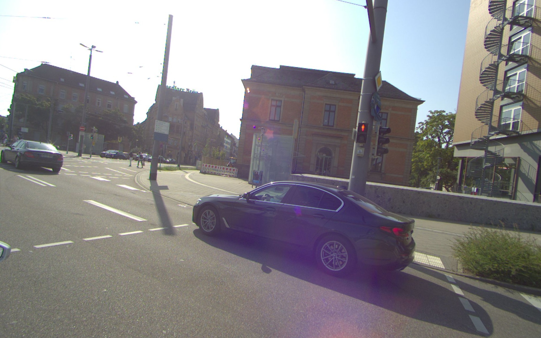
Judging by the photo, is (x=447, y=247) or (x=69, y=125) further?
(x=69, y=125)

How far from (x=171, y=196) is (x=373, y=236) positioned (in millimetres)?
10017

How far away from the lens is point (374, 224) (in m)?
4.39

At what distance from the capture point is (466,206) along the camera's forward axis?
13985 millimetres

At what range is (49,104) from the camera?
58.3 meters

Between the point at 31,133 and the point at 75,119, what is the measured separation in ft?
34.8

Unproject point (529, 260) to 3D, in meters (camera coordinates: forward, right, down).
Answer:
(5.58, 5.17, 1.62)

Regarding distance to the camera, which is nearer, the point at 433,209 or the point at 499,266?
the point at 499,266

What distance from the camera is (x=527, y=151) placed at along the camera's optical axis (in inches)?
1041

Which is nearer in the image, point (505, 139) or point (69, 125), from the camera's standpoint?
point (505, 139)

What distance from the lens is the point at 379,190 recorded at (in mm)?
14649

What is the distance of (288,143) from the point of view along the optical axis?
75.6ft

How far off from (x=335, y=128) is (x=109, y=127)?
59.2 meters

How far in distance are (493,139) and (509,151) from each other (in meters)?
2.64

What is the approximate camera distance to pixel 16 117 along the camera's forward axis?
190ft

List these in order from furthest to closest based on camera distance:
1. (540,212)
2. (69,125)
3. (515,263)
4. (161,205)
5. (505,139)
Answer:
(69,125), (505,139), (540,212), (161,205), (515,263)

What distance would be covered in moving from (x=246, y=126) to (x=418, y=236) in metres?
29.3

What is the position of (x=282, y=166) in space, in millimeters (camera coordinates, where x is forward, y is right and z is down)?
(23179, 904, -806)

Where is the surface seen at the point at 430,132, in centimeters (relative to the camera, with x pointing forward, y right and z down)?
(5698, 3266, -865)

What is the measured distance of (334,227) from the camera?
15.5ft

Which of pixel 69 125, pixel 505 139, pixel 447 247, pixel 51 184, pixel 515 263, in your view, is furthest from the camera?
pixel 69 125

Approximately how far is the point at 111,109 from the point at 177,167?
175 ft

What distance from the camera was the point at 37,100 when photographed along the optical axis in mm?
65614
